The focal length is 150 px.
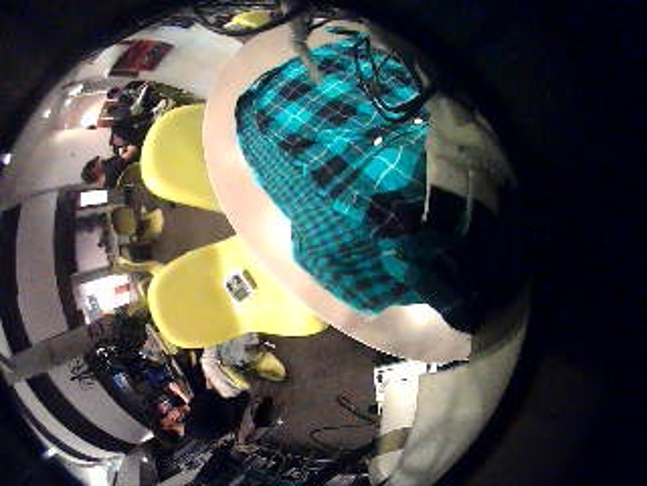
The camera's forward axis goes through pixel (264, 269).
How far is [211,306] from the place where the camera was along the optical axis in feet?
2.363

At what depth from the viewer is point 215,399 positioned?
0.897 metres

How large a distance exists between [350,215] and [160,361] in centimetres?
167.8

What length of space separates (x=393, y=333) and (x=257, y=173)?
11.91 inches

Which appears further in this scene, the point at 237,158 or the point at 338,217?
the point at 237,158

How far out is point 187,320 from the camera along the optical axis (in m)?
0.621

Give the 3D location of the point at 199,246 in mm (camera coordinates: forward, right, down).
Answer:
(1662, -739, -272)

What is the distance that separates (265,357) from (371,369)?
3.018 ft

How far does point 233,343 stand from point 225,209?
112.6cm

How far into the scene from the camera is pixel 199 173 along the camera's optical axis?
394mm

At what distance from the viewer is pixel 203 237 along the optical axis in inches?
62.69

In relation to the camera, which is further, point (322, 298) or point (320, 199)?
point (322, 298)

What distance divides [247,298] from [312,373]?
106.5 cm

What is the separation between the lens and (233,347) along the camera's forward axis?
1.116 m

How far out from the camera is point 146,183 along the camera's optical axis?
34.4cm

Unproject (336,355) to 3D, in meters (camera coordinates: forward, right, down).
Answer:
(1.021, 0.578, 0.677)

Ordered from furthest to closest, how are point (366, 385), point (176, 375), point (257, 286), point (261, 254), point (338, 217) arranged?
point (176, 375)
point (366, 385)
point (257, 286)
point (261, 254)
point (338, 217)

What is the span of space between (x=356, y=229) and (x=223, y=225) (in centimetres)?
137.9

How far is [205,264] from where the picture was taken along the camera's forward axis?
0.703 metres

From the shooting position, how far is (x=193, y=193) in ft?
1.257

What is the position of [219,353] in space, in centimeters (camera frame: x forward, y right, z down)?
(116.5, -37.3, 71.7)

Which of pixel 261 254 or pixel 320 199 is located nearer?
pixel 320 199

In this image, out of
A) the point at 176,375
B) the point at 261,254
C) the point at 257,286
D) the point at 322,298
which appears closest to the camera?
the point at 322,298
